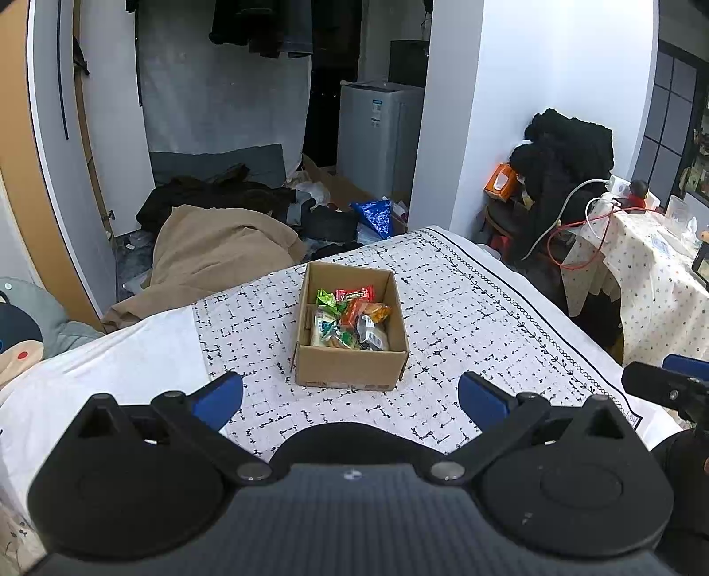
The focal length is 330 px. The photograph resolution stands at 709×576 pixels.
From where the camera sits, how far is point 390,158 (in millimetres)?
1571

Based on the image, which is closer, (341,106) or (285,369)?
(285,369)

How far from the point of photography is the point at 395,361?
1.468 feet

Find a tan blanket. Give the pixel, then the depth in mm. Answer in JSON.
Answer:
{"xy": [213, 253], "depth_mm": 841}

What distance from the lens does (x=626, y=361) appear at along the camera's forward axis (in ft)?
1.937

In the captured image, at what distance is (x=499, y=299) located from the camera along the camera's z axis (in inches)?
26.78

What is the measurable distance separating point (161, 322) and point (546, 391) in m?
0.738

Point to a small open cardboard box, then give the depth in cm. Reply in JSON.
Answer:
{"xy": [350, 370], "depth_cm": 45.7}

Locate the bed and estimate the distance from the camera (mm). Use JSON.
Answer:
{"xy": [133, 355], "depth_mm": 505}

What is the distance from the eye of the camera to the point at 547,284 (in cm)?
106.3

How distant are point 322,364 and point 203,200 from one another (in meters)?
1.386

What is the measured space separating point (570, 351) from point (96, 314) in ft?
4.335

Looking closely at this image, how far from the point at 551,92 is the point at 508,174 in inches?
20.32

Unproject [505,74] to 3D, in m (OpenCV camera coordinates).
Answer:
(0.563, -0.802, 0.902)

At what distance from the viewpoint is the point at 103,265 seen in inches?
42.71

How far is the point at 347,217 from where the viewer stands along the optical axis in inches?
65.67

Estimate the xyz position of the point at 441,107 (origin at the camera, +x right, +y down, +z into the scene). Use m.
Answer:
(0.331, -0.691, 1.038)

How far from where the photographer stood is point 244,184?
1705mm

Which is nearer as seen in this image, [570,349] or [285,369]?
[285,369]

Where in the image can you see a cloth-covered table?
(652, 275)

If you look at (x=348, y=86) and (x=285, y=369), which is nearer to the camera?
(x=285, y=369)
